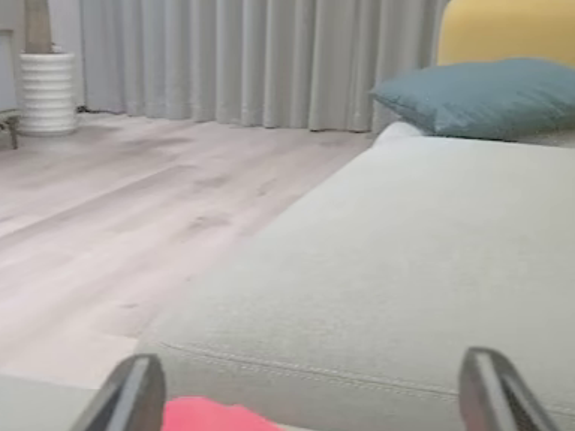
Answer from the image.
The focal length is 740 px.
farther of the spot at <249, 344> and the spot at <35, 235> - the spot at <35, 235>
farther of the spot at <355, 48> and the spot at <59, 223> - the spot at <355, 48>
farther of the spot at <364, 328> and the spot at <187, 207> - the spot at <187, 207>
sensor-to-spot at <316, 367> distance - 0.61 m
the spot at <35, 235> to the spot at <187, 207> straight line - 0.50 m
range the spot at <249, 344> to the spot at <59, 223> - 1.64 m
